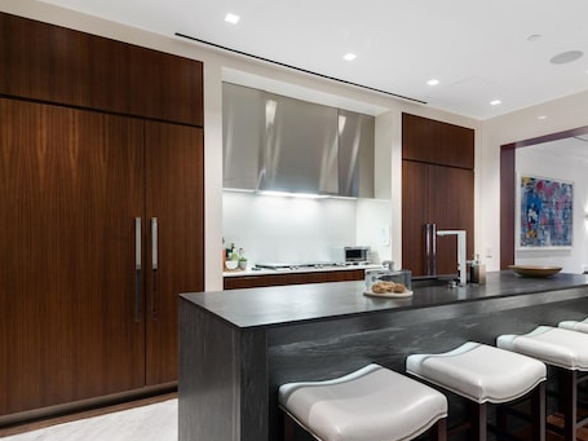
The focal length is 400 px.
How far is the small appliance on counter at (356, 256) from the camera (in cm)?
454.3
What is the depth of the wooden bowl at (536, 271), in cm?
268.6
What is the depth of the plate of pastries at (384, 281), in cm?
195.7
